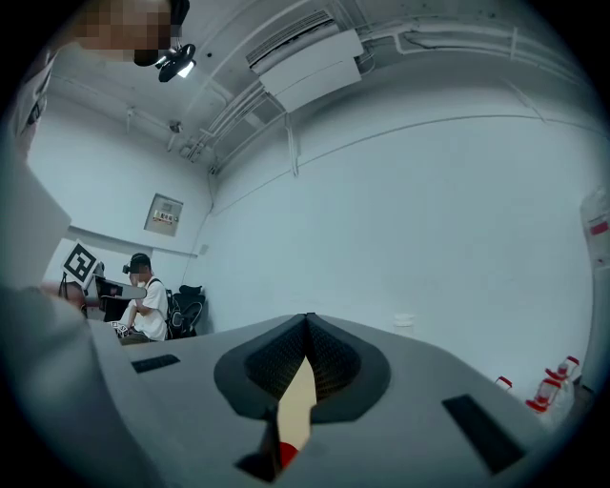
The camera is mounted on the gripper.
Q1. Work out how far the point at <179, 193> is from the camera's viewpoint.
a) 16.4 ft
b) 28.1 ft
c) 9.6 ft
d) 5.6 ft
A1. d

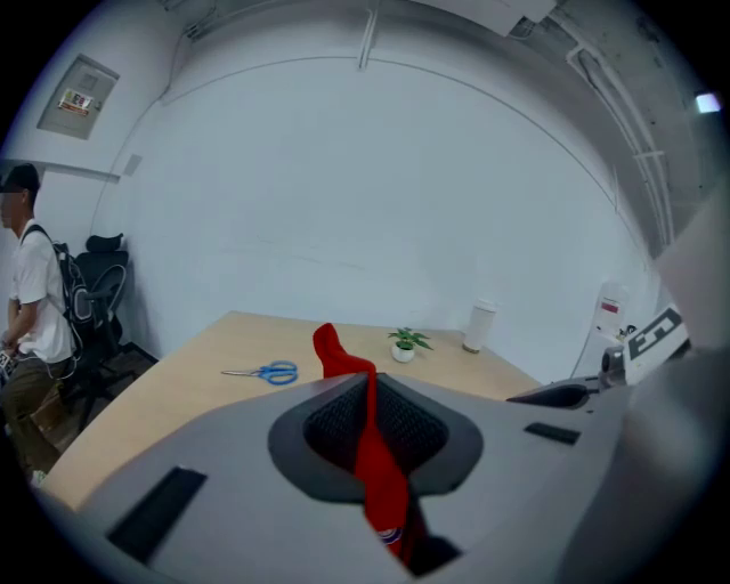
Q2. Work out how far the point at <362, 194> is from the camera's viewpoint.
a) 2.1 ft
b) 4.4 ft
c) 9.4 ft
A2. a

